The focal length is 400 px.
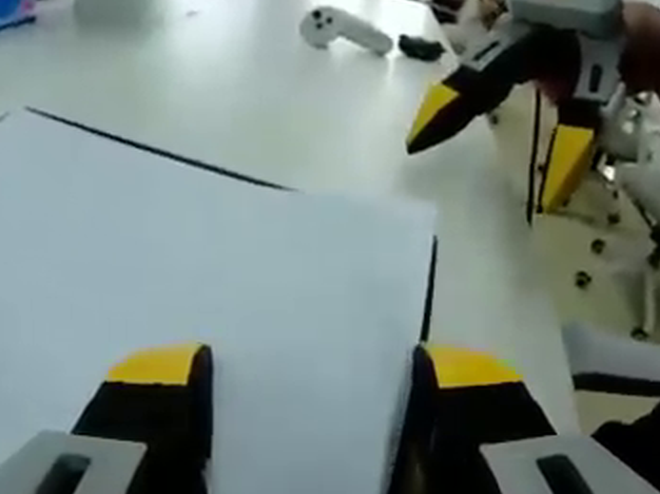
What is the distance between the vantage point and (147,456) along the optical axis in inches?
2.36

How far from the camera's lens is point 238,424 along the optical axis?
4.44 inches

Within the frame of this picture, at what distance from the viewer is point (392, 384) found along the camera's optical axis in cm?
13.6

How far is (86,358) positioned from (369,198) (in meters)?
0.17

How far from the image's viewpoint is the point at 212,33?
482 mm

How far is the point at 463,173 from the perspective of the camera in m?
0.28

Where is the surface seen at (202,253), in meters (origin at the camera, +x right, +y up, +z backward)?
(-0.053, -0.004, -0.165)

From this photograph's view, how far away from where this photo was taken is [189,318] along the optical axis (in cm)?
13.9

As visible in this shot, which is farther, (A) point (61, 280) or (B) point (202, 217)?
(B) point (202, 217)

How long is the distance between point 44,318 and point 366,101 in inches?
12.33

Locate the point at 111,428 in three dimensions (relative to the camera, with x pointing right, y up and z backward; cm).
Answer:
(-4.2, -3.8, -6.6)

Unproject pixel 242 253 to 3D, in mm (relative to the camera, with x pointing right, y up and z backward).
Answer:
(-37, -3, -170)

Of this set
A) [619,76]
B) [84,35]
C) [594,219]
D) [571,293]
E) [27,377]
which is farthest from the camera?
[594,219]

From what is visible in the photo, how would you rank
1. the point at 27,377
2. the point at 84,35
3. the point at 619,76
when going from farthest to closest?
the point at 84,35
the point at 619,76
the point at 27,377

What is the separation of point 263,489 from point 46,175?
0.19 metres

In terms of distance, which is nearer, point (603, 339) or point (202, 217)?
point (202, 217)

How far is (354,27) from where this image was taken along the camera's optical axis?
0.48 metres

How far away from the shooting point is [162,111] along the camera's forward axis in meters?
0.27

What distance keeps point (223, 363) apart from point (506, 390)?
0.287 ft

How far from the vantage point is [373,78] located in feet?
1.35

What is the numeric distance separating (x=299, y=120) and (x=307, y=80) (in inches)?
4.02

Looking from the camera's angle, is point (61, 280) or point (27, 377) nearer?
point (27, 377)

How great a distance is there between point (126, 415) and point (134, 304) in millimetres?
74
